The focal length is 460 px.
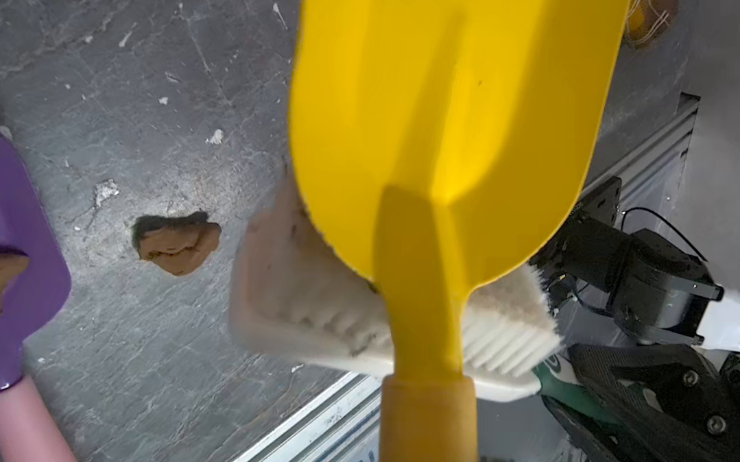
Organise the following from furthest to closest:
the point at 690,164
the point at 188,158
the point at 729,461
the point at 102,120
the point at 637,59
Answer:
the point at 690,164
the point at 637,59
the point at 188,158
the point at 102,120
the point at 729,461

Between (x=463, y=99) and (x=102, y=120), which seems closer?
(x=463, y=99)

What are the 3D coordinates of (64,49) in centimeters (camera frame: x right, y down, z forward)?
(-11.4, -6.5, 19.2)

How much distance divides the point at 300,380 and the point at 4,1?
0.242 metres

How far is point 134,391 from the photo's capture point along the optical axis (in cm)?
26.0

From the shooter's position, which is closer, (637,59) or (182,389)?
(182,389)

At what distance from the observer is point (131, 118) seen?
21.3 centimetres

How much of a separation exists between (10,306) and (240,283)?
0.166m

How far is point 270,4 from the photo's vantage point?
22.6 cm

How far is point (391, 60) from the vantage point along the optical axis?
0.105m

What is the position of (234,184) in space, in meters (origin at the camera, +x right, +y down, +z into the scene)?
(-0.068, -0.023, 0.249)

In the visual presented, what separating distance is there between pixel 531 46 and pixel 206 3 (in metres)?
0.155

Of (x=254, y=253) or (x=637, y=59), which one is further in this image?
(x=637, y=59)

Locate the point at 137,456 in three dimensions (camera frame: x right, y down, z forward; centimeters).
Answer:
(-12.8, 11.9, 27.7)

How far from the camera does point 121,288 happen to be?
0.237 metres

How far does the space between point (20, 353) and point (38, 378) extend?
0.080 ft

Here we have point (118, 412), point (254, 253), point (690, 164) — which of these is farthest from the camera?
point (690, 164)

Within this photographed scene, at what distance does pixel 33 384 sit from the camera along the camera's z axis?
0.219 m

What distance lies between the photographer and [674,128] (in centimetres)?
56.7

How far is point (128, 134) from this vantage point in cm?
21.4

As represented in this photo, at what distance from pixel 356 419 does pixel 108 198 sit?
9.91 inches

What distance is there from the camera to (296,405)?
336 mm

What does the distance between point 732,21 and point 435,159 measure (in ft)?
2.113
